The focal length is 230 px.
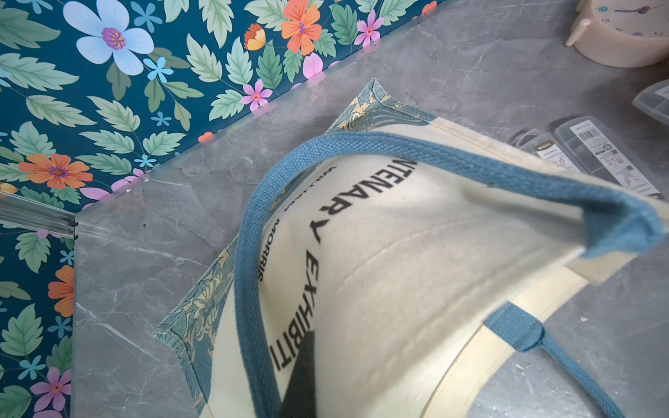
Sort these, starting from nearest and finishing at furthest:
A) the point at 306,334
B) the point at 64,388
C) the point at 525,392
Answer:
the point at 306,334
the point at 525,392
the point at 64,388

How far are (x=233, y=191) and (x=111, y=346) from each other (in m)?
0.293

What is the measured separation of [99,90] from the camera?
350 mm

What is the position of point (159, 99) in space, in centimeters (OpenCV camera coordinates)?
(-27.4, -17.5, 39.0)

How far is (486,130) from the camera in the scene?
1.125 ft

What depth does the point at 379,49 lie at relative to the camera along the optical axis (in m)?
0.447

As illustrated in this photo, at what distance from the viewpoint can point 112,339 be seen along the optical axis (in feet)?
1.211

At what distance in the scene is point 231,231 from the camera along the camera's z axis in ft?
1.257

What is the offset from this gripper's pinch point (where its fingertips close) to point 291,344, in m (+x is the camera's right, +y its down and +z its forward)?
(-0.016, 0.010, 0.018)

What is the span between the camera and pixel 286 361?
4.34 inches

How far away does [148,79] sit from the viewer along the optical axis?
36.4 cm

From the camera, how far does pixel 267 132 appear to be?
439 mm

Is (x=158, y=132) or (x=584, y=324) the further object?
(x=158, y=132)

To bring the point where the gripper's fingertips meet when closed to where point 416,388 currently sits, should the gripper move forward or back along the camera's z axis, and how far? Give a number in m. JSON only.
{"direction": "back", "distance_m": 0.018}

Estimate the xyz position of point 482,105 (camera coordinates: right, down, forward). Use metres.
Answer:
(0.244, -0.152, 0.358)

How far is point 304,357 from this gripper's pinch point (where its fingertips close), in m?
0.019

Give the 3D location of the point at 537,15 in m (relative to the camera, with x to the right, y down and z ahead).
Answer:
(0.358, -0.304, 0.389)

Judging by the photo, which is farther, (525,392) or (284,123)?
(284,123)

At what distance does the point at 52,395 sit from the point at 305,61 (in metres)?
0.679

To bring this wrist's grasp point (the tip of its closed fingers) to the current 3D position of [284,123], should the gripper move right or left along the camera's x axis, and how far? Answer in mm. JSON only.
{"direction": "left", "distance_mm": 73}

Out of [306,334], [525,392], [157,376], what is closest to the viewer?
[306,334]

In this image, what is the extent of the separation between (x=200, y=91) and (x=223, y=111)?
0.051 m

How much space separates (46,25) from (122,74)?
7.7 centimetres

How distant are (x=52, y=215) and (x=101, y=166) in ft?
0.494

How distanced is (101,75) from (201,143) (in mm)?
163

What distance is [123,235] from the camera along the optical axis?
0.435 meters
